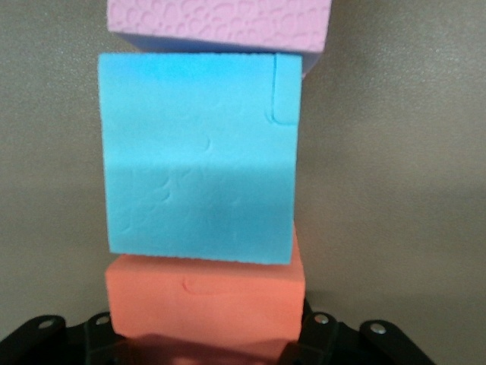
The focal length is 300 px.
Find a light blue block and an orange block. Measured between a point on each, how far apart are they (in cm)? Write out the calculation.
Light blue block: pixel (200, 127), depth ≈ 8.5 cm
Orange block: pixel (235, 307), depth ≈ 9.1 cm
Difference in the image plane ≈ 5.6 cm
Depth difference = 9.1 - 8.5 = 0.6 cm
Straight-line distance = √(difference in the image plane² + depth difference²) = √(5.6² + 0.6²) = 5.6 cm
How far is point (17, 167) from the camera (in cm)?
15.3
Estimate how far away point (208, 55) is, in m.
0.081
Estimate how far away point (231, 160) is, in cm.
8.6
